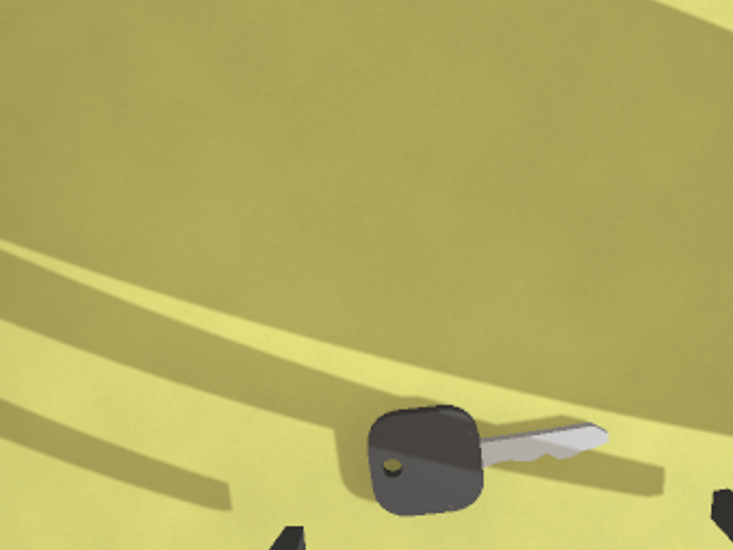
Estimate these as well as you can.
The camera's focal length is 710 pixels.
1. Depth reading at the key located at (454, 455)? No need to be exact.
14 centimetres
2. Can you tell how far pixel (278, 509) is from the camera? No need to be exact.
14 centimetres
3. Between pixel (332, 386) and the key located at (454, 455), what's the distance? No need to be exact.
3 centimetres
